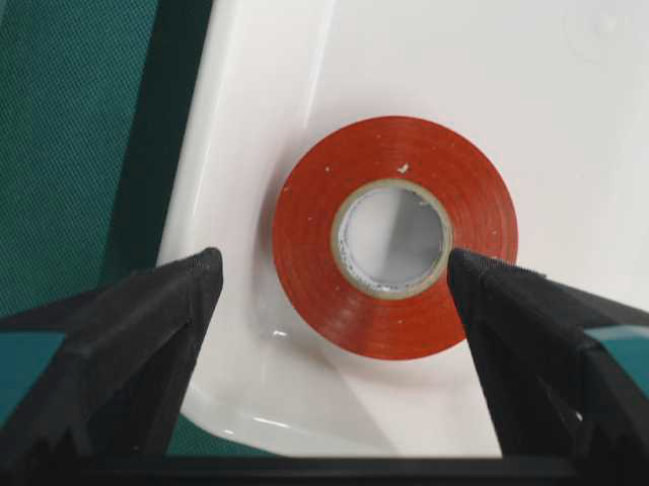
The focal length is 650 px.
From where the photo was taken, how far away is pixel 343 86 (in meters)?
0.209

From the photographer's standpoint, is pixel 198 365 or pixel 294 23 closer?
pixel 198 365

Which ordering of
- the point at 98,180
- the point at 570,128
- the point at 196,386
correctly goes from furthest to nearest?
1. the point at 98,180
2. the point at 570,128
3. the point at 196,386

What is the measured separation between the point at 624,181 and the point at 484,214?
0.157 ft

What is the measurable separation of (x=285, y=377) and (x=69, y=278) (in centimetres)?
8.4

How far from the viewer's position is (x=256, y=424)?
0.189 meters

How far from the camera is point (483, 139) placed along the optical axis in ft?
0.668

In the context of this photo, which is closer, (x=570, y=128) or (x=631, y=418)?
(x=631, y=418)

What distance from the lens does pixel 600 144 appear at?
19.9 centimetres

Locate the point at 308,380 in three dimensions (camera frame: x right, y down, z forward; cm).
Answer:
(-0.1, 4.6, 21.0)

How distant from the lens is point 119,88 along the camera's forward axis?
21.9cm

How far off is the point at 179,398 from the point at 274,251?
6.9cm

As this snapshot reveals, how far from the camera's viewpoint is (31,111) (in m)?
0.223

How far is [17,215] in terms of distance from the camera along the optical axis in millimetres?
225

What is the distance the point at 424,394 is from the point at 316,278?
0.172ft

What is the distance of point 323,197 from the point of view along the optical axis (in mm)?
196

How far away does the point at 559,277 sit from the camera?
202 mm

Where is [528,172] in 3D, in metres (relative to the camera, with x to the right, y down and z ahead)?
(0.068, -0.021, 0.202)

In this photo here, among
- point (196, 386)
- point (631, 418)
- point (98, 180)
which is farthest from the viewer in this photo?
point (98, 180)

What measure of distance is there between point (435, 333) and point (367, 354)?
0.021m

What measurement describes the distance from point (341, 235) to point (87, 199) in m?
0.090

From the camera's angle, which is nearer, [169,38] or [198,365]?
[198,365]

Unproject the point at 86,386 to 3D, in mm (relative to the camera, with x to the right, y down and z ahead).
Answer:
(-34, 22, 97)
